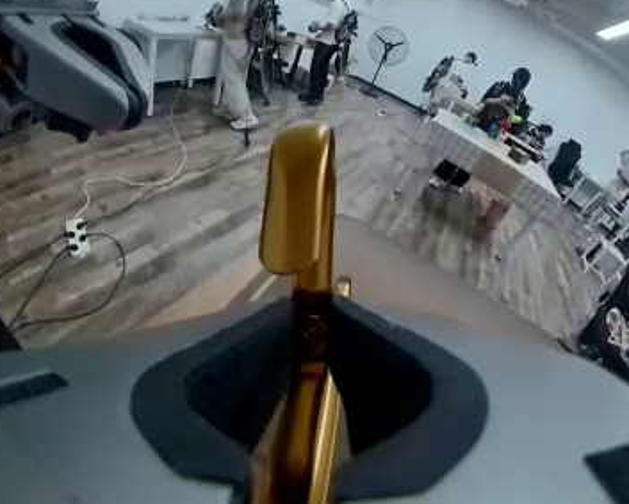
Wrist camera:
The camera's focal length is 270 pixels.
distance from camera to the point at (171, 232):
1.34 m
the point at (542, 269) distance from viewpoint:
2.25 m
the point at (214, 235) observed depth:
1.42 m
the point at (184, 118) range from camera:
1.98 m
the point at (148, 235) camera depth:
1.27 m
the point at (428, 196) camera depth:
2.46 m
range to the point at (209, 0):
1.75 m
